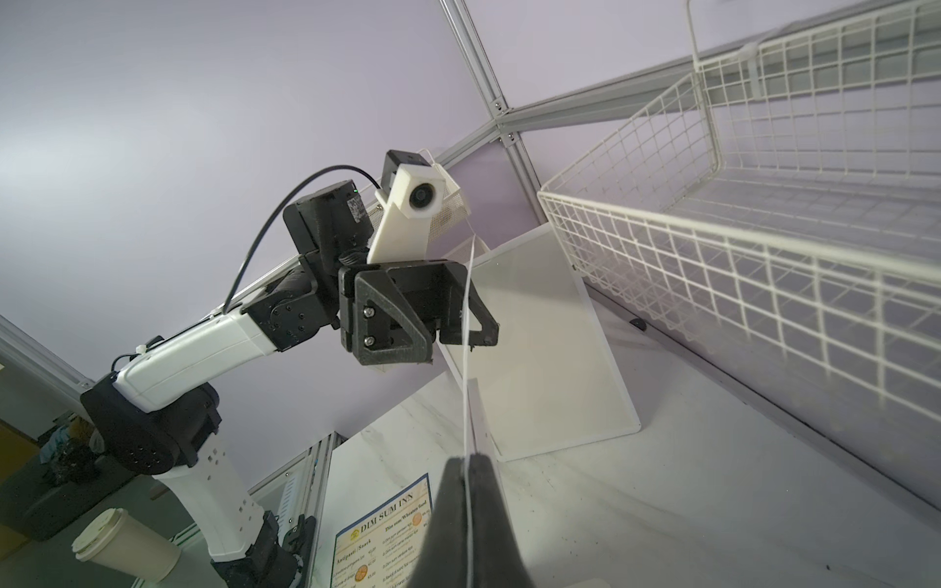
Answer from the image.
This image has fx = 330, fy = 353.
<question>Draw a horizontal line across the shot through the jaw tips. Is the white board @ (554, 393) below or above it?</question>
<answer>Above.</answer>
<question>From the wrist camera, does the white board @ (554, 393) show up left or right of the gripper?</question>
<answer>Right.</answer>
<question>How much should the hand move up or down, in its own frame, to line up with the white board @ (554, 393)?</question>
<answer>25.9cm down.</answer>
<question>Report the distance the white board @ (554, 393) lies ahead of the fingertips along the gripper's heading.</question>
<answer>30.8cm.</answer>
